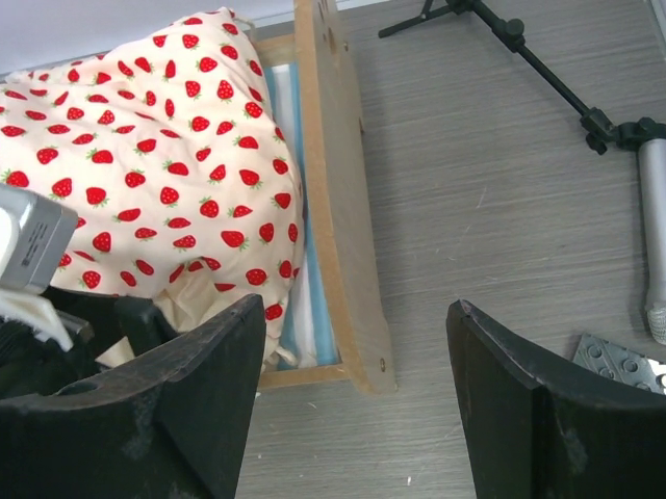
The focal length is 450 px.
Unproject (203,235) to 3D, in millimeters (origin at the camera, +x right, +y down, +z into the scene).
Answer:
(-99, -11, 356)

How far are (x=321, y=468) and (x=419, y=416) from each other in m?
0.115

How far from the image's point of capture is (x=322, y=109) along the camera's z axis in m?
0.283

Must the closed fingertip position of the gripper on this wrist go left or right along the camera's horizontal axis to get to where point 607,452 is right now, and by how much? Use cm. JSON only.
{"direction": "right", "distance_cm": 2.6}

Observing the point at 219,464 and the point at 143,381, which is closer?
the point at 143,381

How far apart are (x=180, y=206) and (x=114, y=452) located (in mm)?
341

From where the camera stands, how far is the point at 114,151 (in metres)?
0.399

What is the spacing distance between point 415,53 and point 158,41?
0.315 metres

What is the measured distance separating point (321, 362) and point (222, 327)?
28.7 centimetres

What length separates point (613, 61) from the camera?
51.9 cm

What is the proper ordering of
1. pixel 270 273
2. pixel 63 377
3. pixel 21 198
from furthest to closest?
pixel 270 273 → pixel 63 377 → pixel 21 198

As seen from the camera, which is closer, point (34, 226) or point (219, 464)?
point (219, 464)

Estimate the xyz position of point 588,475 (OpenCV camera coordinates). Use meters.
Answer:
(0.035, 0.031, 0.058)

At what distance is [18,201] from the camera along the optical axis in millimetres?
199

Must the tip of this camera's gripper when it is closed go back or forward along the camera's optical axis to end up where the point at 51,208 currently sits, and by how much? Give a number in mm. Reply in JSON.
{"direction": "forward", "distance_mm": 60}

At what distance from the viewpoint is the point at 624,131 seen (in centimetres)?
46.1

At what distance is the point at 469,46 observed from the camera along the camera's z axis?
1.869 ft

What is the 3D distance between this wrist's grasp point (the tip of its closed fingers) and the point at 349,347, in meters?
0.137

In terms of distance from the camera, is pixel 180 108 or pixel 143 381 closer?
pixel 143 381

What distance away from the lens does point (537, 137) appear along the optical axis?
511mm

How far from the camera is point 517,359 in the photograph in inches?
3.54

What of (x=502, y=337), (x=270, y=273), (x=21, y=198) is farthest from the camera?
(x=270, y=273)

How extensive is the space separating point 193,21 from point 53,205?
0.316 meters

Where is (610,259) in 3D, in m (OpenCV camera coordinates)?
(0.292, 0.010, 0.452)

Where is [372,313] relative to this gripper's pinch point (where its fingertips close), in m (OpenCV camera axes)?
(0.025, 0.033, 0.220)

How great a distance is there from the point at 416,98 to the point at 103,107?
351mm

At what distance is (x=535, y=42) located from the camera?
55.2 centimetres
